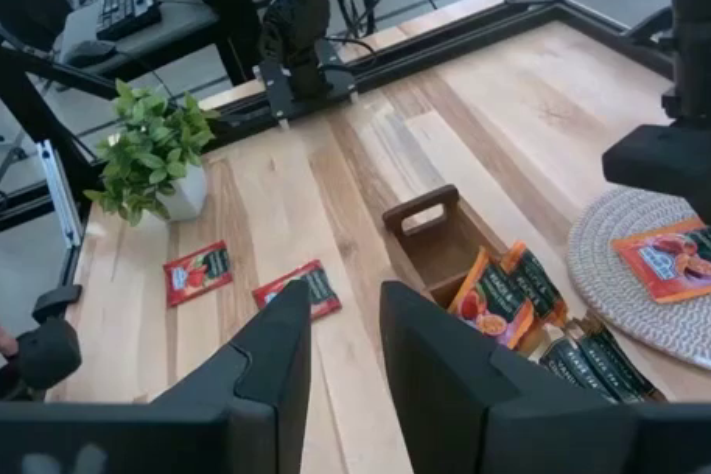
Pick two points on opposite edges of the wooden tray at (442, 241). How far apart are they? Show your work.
Real span ≈ 7.5 cm
Opposite edges: (411, 264), (473, 210)
Apparent span = √((473 − 411)² + (264 − 210)²) = 82 px
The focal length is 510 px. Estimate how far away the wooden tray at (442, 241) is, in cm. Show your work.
Depth = focal length × real span ÷ apparent span = 510 × 7.5 ÷ 82 = 46.6 cm
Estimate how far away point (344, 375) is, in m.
0.409
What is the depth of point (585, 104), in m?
0.558
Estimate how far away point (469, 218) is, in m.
0.424
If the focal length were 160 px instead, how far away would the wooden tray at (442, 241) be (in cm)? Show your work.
Depth = focal length × real span ÷ apparent span = 160 × 7.5 ÷ 82 = 14.6 cm
